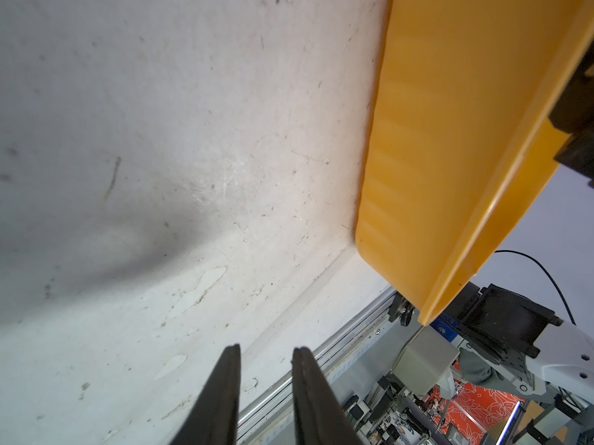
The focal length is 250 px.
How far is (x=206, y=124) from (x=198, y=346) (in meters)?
0.114

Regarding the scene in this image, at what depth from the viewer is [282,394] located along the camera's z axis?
27.3cm

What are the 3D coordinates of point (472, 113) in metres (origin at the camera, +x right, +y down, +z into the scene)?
(0.059, -0.035, 0.092)

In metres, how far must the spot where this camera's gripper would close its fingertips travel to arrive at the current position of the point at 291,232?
0.063

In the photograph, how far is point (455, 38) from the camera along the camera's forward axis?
88 millimetres

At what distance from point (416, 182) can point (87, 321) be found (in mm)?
146

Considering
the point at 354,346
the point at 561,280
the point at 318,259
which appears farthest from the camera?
the point at 561,280

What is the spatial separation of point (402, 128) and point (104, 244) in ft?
0.414

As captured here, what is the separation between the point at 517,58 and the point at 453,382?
0.922m

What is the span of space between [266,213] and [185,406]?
0.135 metres

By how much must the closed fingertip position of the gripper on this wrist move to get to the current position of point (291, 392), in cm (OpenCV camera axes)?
(0.3, 13.1, 19.2)

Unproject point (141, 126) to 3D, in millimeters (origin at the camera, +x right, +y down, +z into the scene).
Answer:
(-45, -26, 67)

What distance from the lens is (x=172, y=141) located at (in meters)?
0.075

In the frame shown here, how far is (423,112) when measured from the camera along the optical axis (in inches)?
4.19

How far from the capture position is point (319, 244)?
0.167m

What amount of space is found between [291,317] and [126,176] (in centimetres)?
15.6

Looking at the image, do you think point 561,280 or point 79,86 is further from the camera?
point 561,280

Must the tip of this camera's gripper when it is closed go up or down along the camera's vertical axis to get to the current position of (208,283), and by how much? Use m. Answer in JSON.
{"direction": "up", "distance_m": 0.022}

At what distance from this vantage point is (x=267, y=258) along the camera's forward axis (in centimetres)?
13.7

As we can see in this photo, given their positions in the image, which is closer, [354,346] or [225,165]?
[225,165]

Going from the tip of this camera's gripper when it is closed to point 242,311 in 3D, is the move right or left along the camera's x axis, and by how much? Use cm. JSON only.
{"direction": "left", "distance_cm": 2.2}

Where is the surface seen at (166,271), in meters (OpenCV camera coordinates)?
(-0.054, 0.019, 0.098)

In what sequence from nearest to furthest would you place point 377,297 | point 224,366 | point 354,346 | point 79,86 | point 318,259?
point 79,86 < point 224,366 < point 318,259 < point 377,297 < point 354,346

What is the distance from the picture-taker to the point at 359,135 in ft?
0.450

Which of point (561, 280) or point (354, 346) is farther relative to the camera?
point (561, 280)

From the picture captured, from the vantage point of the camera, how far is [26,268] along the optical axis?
0.064 meters

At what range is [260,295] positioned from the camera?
0.493ft
